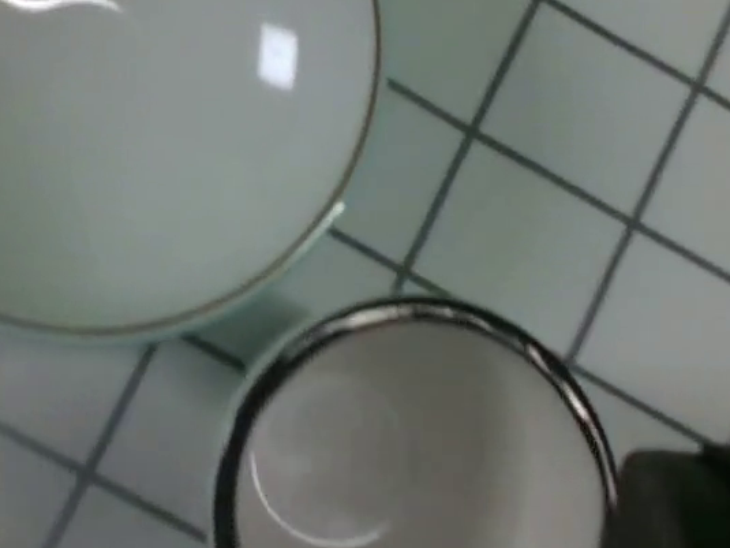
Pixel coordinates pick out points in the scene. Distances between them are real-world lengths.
The direct distance between the spot at pixel <122, 541> and the spot at pixel <107, 451> works out to 0.8 in.
The depth of the spot at pixel <500, 45> is 12.5 in.
The spot at pixel <107, 451> has a depth from the camera of 11.5 in.
Measured from the camera, the spot at pixel <580, 200> is 12.6 in away.
The spot at pixel <122, 541> has a depth from the camera of 11.5 in.
Measured point to point, the spot at pixel <500, 45> and the spot at pixel <452, 152> are 1.2 in apart.
Judging by eye, the spot at pixel <661, 435> is 12.8 in from the camera.
